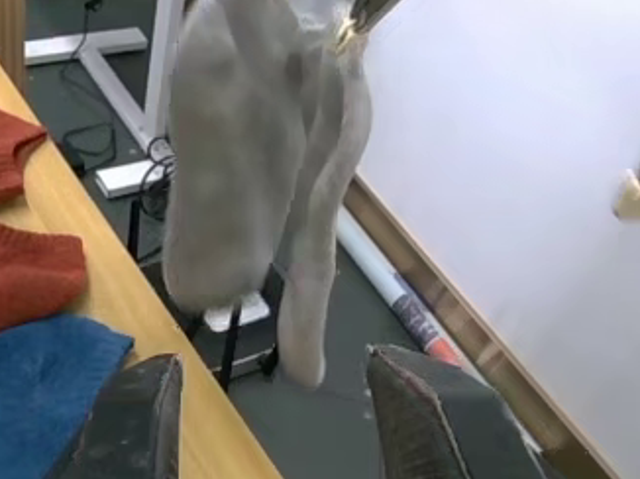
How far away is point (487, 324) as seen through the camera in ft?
4.27

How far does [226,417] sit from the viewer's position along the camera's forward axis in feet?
1.19

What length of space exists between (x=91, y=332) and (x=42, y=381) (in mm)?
38

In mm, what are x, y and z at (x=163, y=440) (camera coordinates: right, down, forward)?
(-16, 20, 75)

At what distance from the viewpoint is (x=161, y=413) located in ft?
0.26

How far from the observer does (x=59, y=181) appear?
45.9cm

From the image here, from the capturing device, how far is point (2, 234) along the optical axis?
0.40m

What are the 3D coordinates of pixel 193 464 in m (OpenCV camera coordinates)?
(-0.058, 0.102, 0.339)

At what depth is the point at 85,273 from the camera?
394 millimetres

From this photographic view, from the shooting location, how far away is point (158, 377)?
0.09 meters

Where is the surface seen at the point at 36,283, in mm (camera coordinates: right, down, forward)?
(-144, 22, 374)

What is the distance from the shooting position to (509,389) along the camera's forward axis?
127.7 centimetres

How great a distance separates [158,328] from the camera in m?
0.39
